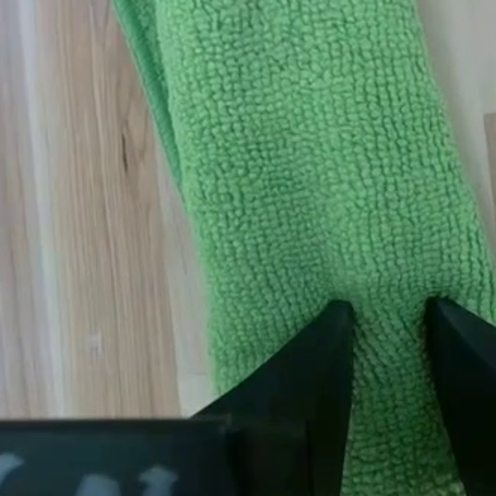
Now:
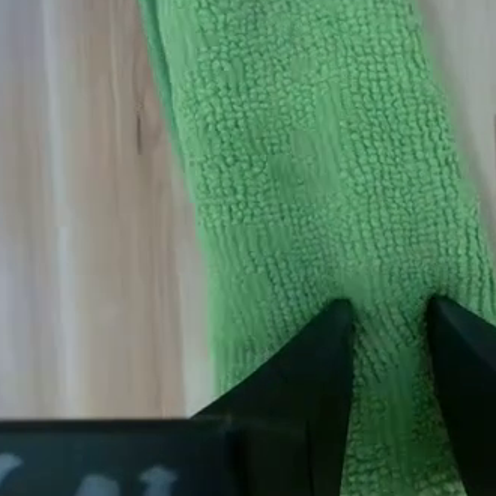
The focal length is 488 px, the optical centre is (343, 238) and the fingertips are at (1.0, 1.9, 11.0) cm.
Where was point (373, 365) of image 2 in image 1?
[374, 368]
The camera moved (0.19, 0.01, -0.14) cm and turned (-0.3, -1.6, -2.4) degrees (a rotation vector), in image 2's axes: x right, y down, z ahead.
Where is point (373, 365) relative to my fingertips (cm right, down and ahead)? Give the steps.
In image 1: (374, 368)
Lens distortion: small
With the camera's turn undone = (374, 368) rotated by (0.3, 1.6, 2.4) degrees = (382, 367)
Shift in x = 382 − 373 = 9 px, too small to triangulate
Depth ≈ 10.6 cm
Right of the camera = (x − centre x) × depth / focal length = (373 − 343) × 10.6 / 488 = 0.7 cm
Down from the camera = (y − centre y) × depth / focal length = (365 − 238) × 10.6 / 488 = 2.8 cm
From the fingertips = (right, down, depth) − fingertips = (0.7, 2.8, 10.6) − (1.0, 1.9, 11.0) = (-0.3, 0.9, -0.4) cm
Between the fingers? yes
